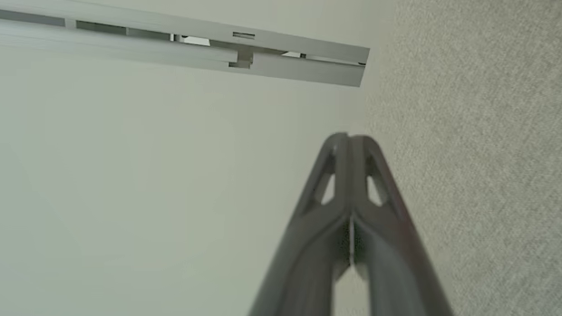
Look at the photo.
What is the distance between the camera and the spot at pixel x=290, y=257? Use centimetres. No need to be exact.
7 cm
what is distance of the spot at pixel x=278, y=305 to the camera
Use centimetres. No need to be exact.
7 cm
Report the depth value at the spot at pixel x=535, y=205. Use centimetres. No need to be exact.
17 cm
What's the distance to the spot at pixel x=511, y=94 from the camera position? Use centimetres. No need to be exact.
19 cm
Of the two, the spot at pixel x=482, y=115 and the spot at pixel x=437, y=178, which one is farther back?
the spot at pixel x=437, y=178
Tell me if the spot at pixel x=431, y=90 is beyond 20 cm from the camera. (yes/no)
yes
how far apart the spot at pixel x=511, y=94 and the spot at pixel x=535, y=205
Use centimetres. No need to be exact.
5 cm
